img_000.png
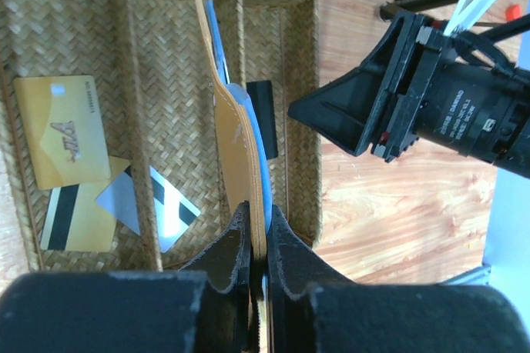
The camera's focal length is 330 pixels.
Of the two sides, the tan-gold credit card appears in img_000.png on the left.
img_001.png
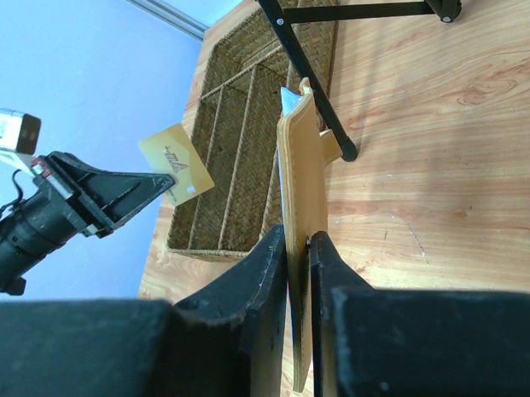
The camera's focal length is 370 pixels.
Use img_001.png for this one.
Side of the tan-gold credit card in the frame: left.
